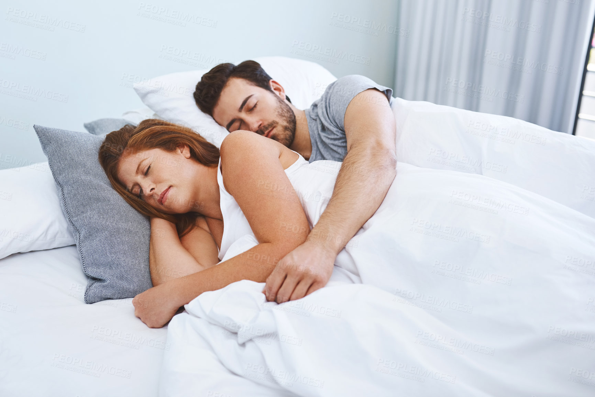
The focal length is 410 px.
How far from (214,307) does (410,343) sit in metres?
0.37

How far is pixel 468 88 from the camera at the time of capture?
2.50 m

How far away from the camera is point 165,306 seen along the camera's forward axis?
93cm

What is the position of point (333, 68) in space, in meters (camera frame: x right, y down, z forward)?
(0.24, -0.86, 2.70)

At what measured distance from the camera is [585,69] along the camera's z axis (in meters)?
2.14

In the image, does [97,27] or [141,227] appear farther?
[97,27]

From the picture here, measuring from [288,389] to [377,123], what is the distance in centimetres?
83

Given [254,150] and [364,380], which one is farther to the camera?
[254,150]

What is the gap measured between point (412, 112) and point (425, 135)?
4.3 inches

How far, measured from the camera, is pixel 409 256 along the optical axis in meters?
0.80

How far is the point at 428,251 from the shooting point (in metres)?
0.79

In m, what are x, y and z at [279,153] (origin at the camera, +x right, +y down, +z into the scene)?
(-0.05, -0.13, 1.18)

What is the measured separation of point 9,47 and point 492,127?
1.72 m

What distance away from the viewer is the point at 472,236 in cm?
78

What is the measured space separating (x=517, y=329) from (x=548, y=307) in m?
0.06

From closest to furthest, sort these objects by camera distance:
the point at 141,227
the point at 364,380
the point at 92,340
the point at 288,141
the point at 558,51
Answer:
the point at 364,380 < the point at 92,340 < the point at 141,227 < the point at 288,141 < the point at 558,51

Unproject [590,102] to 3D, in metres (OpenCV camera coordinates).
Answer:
(1.63, -0.54, 2.28)

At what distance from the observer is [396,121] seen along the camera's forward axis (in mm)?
1360

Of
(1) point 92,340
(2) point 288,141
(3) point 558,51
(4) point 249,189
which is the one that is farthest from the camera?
(3) point 558,51

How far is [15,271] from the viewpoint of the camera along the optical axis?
3.43 feet

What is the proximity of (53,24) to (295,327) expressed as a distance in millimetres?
1584

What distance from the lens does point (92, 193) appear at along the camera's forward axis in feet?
3.77
